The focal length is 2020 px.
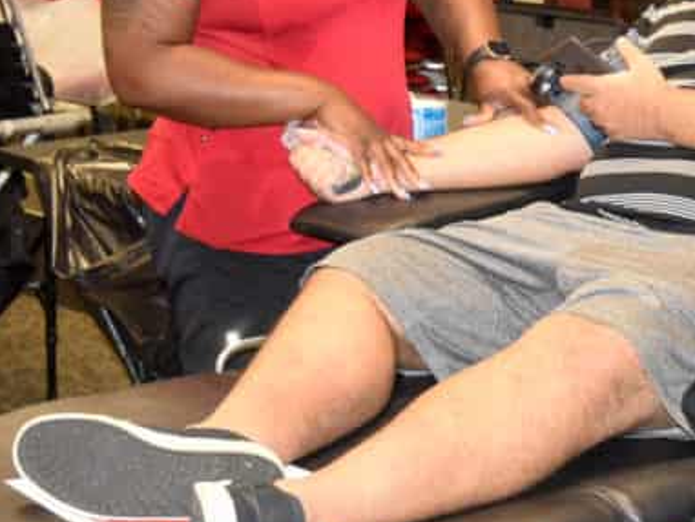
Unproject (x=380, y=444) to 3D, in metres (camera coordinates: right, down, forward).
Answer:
(0.03, 0.16, 1.82)

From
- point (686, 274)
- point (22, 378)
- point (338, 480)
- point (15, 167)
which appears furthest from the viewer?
point (22, 378)

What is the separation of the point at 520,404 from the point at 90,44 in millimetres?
2939

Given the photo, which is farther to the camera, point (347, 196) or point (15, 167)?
point (15, 167)

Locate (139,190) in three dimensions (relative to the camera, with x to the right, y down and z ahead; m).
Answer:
(-0.26, -0.09, 2.55)

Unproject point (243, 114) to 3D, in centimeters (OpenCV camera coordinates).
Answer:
(-12, -17, 234)

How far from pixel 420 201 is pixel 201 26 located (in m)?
0.34

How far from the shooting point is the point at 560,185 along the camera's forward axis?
251 centimetres

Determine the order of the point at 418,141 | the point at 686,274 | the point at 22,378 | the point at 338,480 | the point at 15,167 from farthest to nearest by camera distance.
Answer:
the point at 22,378 > the point at 15,167 > the point at 418,141 > the point at 686,274 > the point at 338,480

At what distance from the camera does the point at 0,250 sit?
3867 millimetres

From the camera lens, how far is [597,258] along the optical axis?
7.11ft

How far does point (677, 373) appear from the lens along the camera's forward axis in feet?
6.64

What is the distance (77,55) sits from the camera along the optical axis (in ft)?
15.3

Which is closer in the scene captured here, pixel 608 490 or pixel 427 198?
pixel 608 490

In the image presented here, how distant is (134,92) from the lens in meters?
2.37

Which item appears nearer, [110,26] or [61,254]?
[110,26]

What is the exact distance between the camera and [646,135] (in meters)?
2.29

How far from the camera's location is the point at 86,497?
181 cm

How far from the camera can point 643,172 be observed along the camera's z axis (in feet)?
7.58

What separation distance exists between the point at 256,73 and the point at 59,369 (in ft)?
7.08

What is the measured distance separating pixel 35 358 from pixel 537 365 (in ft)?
8.50

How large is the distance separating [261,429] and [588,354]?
329 mm

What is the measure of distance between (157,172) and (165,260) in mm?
112
